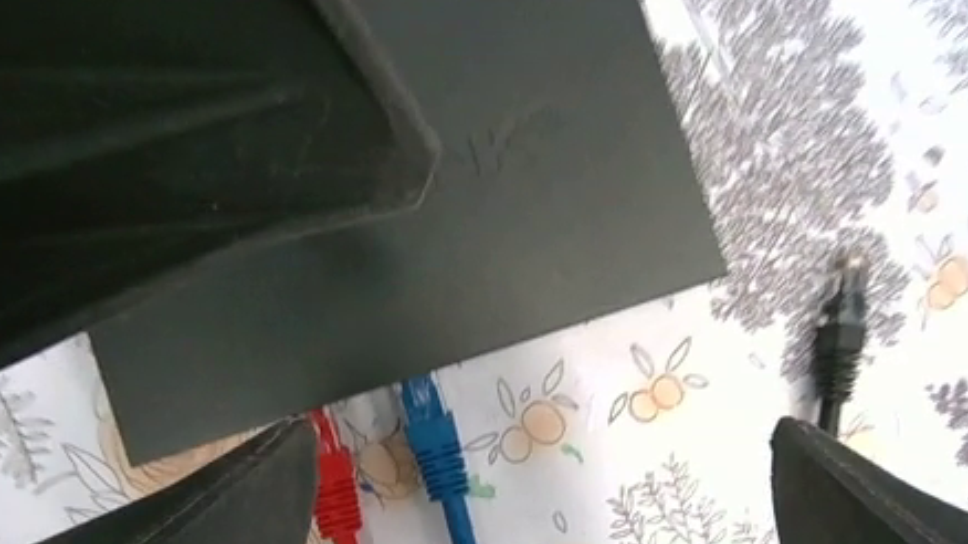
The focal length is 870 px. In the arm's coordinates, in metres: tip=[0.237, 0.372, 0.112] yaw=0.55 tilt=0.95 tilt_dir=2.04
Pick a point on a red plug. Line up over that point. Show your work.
Red plug: at (337, 496)
Going straight down, the gripper lands at: (510, 422)
Offset right in the picture ≈ -0.045 m
Offset up in the picture ≈ -0.018 m
Picture right, in the arm's axes = (cos(yaw), sin(yaw)) = (cos(0.55), sin(0.55)) = (0.853, 0.523)
Picture up, in the arm's axes = (-sin(yaw), cos(yaw)) = (-0.523, 0.853)
Move = offset right × picture right + offset up × picture up = -0.045 × (0.853, 0.523) + (-0.018) × (-0.523, 0.853) = (-0.029, -0.039) m
New position = tip + move = (0.237, 0.372) + (-0.029, -0.039) = (0.208, 0.333) m
Length of the move = √((-0.029)² + (-0.039)²) = 0.049 m
Lined up before the move (within 0.02 m)? 0.049 ≥ 0.02, so no
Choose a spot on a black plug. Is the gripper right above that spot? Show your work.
Black plug: at (847, 310)
Going straight down, the gripper lands at: (510, 422)
Offset right in the picture ≈ 0.094 m
Offset up in the picture ≈ 0.031 m
Picture right, in the arm's axes = (cos(yaw), sin(yaw)) = (cos(0.55), sin(0.55)) = (0.853, 0.523)
Picture up, in the arm's axes = (-sin(yaw), cos(yaw)) = (-0.523, 0.853)
Move = offset right × picture right + offset up × picture up = 0.094 × (0.853, 0.523) + 0.031 × (-0.523, 0.853) = (0.064, 0.076) m
New position = tip + move = (0.237, 0.372) + (0.064, 0.076) = (0.301, 0.448) m
Length of the move = √(0.064² + 0.076²) = 0.099 m
Lined up (within 0.02 m)? 0.099 ≥ 0.02, so no
